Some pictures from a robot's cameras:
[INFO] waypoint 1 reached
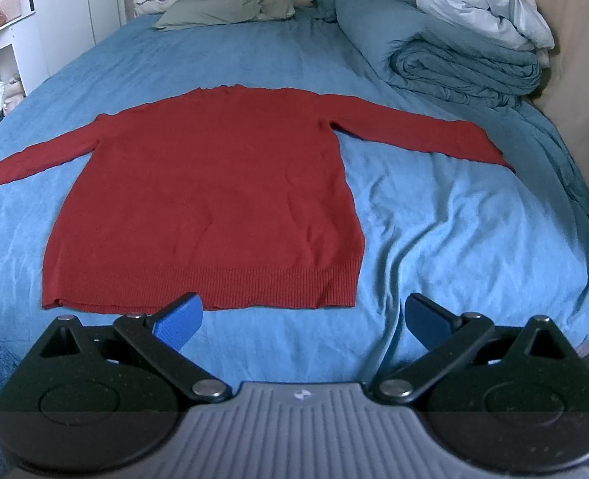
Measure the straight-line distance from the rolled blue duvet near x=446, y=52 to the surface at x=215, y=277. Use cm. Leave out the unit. 80.7
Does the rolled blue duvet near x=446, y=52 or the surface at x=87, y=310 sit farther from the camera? rolled blue duvet near x=446, y=52
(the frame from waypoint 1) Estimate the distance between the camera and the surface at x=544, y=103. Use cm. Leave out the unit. 70.4
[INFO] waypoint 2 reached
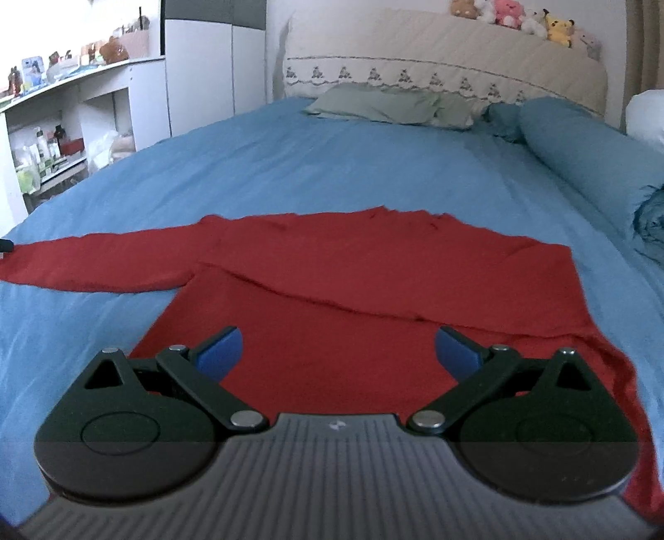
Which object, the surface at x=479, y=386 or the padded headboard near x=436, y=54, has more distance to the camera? padded headboard near x=436, y=54
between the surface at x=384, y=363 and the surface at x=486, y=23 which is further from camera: surface at x=486, y=23
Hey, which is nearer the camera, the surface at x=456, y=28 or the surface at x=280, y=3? surface at x=456, y=28
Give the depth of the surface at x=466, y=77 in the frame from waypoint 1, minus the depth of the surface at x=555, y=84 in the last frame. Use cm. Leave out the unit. -36.0
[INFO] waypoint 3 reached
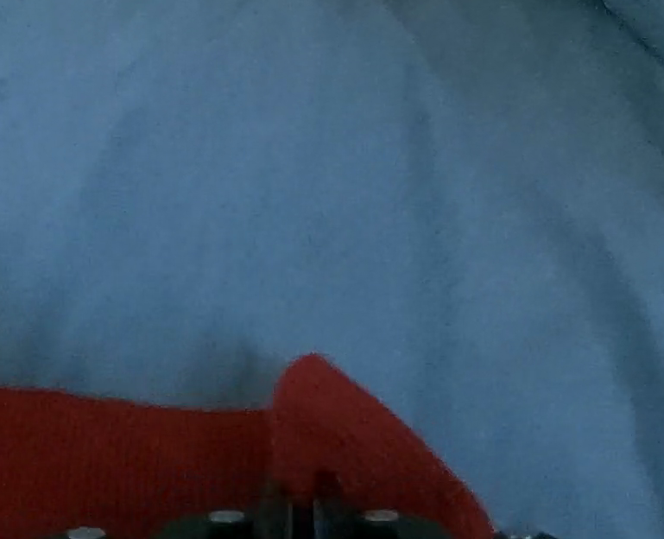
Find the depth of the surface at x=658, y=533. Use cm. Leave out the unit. 16.5
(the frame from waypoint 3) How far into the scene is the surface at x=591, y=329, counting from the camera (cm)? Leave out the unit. 23.8
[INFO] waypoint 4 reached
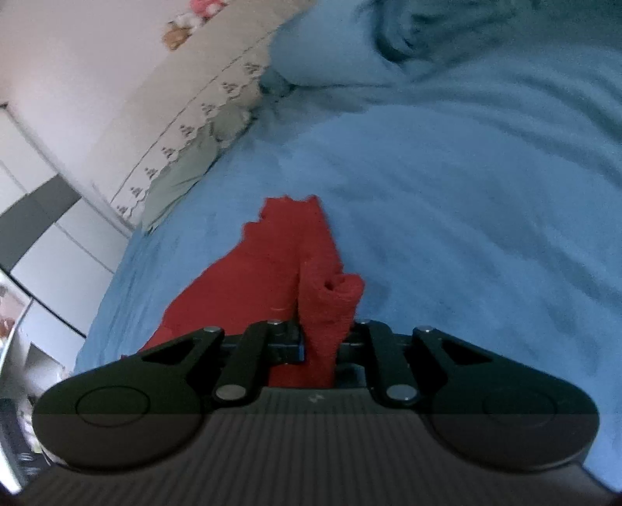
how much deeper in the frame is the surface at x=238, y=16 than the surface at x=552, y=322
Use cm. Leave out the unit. 95.9
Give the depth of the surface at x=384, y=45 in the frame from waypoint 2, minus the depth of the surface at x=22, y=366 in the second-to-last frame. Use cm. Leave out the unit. 100.9
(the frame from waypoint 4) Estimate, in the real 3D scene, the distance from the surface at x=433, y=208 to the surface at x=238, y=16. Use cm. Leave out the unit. 148.9
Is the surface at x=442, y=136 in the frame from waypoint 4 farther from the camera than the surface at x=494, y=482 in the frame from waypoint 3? Yes
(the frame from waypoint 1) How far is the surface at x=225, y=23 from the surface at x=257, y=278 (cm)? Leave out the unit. 141.9
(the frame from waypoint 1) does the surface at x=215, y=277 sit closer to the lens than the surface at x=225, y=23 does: Yes
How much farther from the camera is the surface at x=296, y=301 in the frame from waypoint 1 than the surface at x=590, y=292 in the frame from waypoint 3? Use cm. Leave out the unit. 9.3
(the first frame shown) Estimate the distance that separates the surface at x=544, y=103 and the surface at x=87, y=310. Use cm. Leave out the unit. 122.7
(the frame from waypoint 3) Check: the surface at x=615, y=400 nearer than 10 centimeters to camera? No
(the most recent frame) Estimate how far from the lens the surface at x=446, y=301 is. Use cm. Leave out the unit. 14.2
